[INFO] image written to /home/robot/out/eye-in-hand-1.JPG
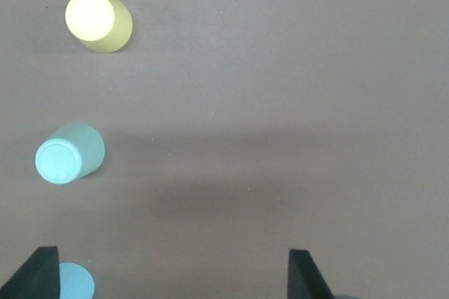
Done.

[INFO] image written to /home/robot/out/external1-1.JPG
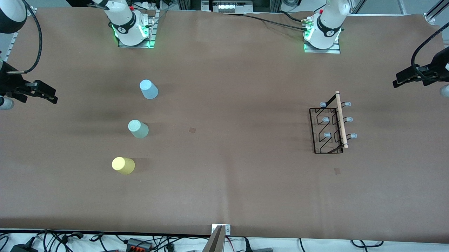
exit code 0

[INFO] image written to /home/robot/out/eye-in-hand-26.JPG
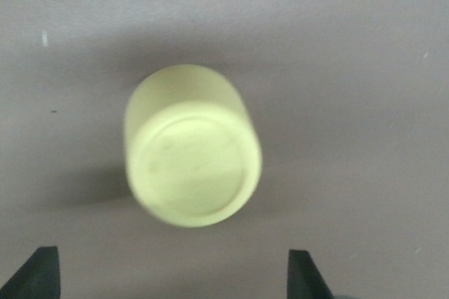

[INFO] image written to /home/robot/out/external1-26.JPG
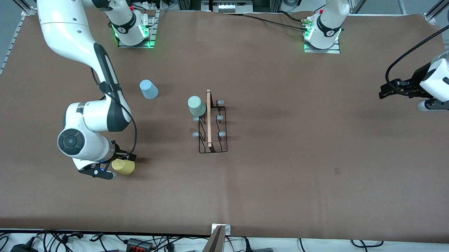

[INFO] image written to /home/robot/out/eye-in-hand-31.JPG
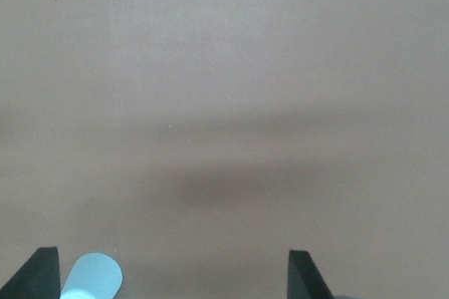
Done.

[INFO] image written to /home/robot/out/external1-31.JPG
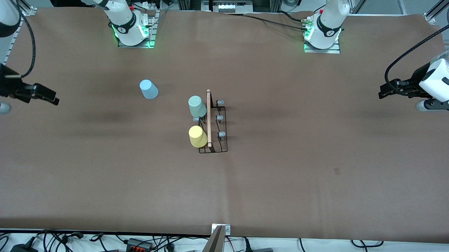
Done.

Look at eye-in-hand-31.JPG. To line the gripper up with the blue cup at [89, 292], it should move 0.13 meters left and 0.20 meters down.
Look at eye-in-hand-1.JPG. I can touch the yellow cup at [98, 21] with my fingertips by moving 0.11 meters left, 0.14 meters up and 0.30 meters forward.
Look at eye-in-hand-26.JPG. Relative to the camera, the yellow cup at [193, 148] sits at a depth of 0.16 meters.
